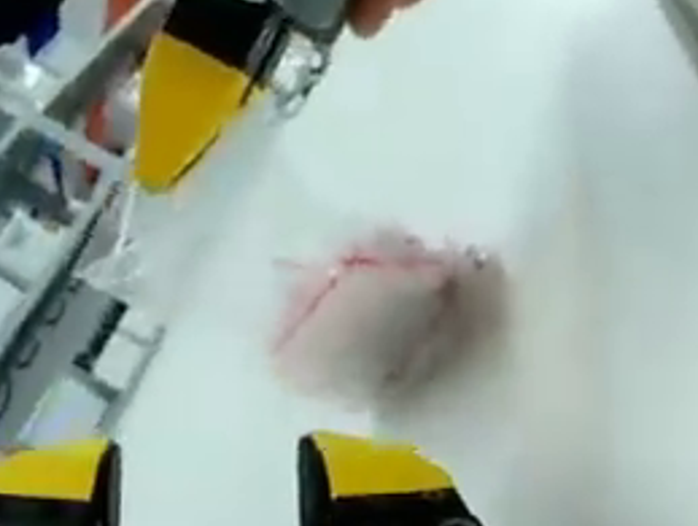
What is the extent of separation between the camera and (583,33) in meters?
0.21

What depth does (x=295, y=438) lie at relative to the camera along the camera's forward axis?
28.3 cm

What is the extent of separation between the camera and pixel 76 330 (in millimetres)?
2884

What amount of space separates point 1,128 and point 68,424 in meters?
1.89

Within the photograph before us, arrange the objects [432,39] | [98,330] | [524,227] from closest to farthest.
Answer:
1. [524,227]
2. [432,39]
3. [98,330]

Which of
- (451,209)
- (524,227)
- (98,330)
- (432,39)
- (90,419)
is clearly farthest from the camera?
(98,330)

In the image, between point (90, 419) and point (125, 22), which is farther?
point (125, 22)

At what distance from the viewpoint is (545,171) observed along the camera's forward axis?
20.0 centimetres

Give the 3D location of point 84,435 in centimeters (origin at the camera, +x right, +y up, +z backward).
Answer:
(-116.9, -83.3, -236.6)

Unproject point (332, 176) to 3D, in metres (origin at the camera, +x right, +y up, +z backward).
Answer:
(-0.015, 0.082, -0.548)

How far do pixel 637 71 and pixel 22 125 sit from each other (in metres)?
3.04

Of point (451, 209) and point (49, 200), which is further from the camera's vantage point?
point (49, 200)

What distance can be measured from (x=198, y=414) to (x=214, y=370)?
0.06 m

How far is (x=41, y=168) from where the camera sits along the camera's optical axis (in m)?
3.15

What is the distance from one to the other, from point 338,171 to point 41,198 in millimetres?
3125

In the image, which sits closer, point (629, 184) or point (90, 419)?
point (629, 184)

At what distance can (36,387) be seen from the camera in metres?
2.62

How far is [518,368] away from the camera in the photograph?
161 mm

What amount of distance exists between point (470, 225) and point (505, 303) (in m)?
0.06

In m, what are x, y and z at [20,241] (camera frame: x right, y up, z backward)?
(-1.479, 0.073, -2.293)

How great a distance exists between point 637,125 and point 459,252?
0.10 metres

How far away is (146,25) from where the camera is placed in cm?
361.5

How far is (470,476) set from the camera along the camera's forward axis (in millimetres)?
152
